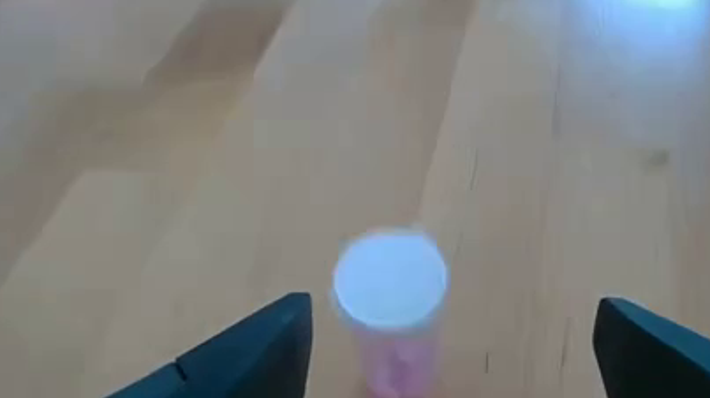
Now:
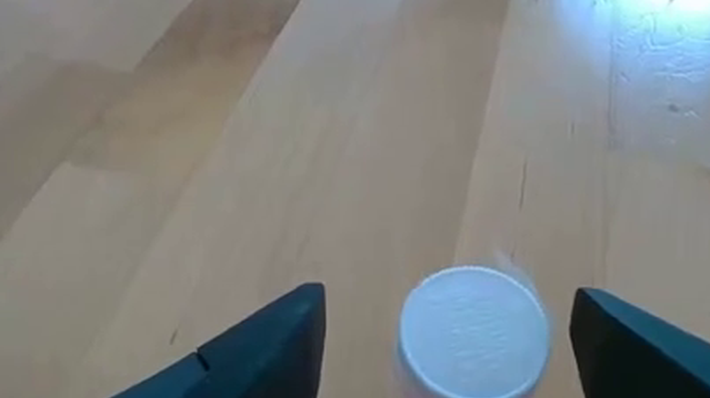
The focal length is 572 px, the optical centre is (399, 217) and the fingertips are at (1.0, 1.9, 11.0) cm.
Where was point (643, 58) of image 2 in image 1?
[591, 50]
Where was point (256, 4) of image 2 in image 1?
[249, 19]
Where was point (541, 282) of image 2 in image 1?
[484, 255]
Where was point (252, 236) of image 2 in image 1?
[242, 229]
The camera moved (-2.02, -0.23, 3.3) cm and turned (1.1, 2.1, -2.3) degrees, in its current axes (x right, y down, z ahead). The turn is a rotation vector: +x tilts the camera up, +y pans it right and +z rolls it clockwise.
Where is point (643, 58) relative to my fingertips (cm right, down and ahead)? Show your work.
Match in image 1: (591, 50)
Lens distortion: small
Corrected for the turn = (591, 50) rotated by (-1.1, -2.1, 2.3) degrees = (573, 71)
Shift in x = 573 - 643 = -70 px
Pixels from centre = 573 - 399 = 174 px
Depth = (focal length × move right - pixels from centre × move ahead) / shift = (572 × (-2.02) - 174 × 3.3) / (-70) = (-1155.44 - 574.2) / (-70) = -1729.64 / (-70) = 24.7 cm
Right of the camera = (x - centre x) × depth / focal length = (643 - 399) × 24.7 / 572 = 10.5 cm
Down from the camera = (y - centre y) × depth / focal length = (58 - 217) × 24.7 / 572 = -6.9 cm
Offset = (right, down, depth) - fingertips = (10.5, -6.9, 24.7) - (1.0, 1.9, 11.0) = (9.5, -8.8, 13.7) cm
Between the fingers? no
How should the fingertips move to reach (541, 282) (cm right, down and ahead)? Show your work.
Match in image 1: (484, 255)
Lens distortion: small
Corrected for the turn = (484, 255) rotated by (-1.1, -2.1, 2.3) degrees = (461, 269)
Shift in x = 461 - 541 = -80 px
Pixels from centre = 461 - 399 = 62 px
Depth = (focal length × move right - pixels from centre × move ahead) / shift = (572 × (-2.02) - 62 × 3.3) / (-80) = (-1155.44 - 204.6) / (-80) = -1360.04 / (-80) = 17.0 cm
Right of the camera = (x - centre x) × depth / focal length = (541 - 399) × 17.0 / 572 = 4.2 cm
Down from the camera = (y - centre y) × depth / focal length = (282 - 217) × 17.0 / 572 = 1.9 cm
Offset = (right, down, depth) - fingertips = (4.2, 1.9, 17.0) - (1.0, 1.9, 11.0) = (3.2, 0.0, 6.0) cm
Between the fingers? no
